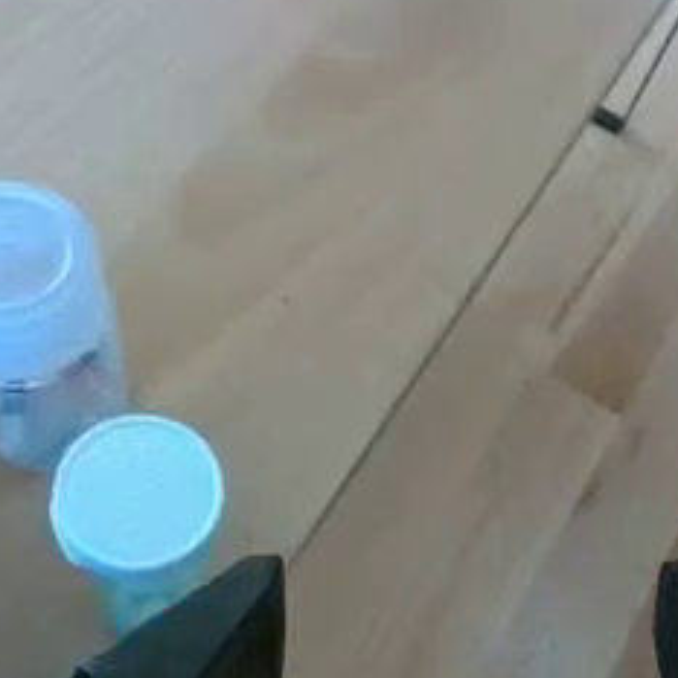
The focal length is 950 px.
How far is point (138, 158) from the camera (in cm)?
24.9
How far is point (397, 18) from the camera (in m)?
0.283
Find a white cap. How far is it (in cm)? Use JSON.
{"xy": [141, 493], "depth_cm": 14.7}
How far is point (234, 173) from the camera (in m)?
0.251
